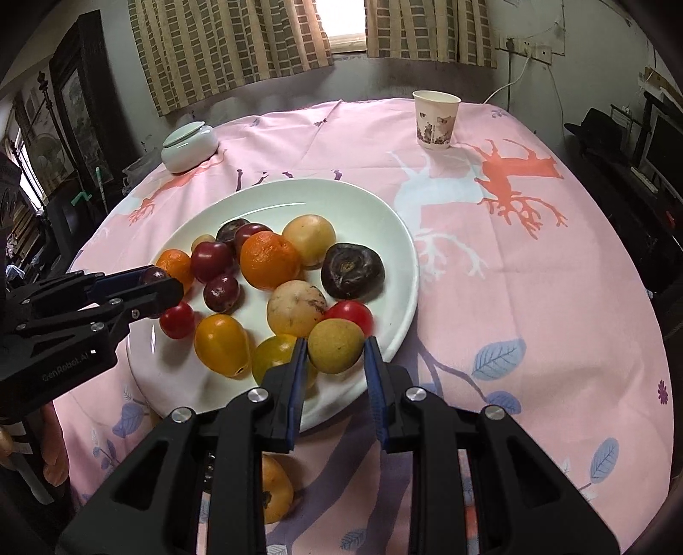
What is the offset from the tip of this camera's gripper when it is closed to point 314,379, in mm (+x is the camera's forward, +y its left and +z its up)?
(14, 15, -21)

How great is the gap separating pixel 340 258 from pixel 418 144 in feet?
0.93

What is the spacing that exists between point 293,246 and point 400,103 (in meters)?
0.51

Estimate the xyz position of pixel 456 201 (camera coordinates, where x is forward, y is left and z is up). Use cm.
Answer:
(25.1, -12.6, 8.3)

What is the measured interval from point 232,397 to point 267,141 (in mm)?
469

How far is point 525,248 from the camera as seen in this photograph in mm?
195

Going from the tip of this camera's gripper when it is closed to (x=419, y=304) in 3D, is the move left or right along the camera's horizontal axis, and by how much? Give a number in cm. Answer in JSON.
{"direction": "right", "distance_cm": 5.9}

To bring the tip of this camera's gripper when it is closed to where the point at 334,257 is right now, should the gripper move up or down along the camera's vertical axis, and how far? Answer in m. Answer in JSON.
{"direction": "up", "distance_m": 0.053}

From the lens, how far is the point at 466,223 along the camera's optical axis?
9.01 inches

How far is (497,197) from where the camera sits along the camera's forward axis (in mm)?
243

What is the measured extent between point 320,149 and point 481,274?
1.064 feet

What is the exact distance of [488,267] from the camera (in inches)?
7.64

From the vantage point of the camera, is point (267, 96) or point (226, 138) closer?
point (226, 138)

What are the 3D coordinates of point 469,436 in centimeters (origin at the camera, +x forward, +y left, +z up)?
(5.9, -3.8, -4.5)

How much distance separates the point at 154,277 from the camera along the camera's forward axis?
142mm

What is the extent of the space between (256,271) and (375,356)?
0.11m

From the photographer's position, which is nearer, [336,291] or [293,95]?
[336,291]

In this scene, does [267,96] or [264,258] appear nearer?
[264,258]

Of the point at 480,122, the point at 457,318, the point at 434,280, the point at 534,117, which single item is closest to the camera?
the point at 457,318

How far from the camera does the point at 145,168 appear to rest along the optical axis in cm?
85.0

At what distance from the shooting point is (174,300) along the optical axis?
13.8 centimetres

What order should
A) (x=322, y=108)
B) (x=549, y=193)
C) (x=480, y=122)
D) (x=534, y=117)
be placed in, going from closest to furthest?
(x=549, y=193)
(x=480, y=122)
(x=322, y=108)
(x=534, y=117)

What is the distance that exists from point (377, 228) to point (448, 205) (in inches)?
3.73

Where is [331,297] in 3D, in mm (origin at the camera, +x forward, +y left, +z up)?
(196, 5, -14)

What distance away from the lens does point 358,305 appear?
159mm

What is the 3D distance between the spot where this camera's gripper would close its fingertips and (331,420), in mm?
56

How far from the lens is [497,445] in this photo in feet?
0.15
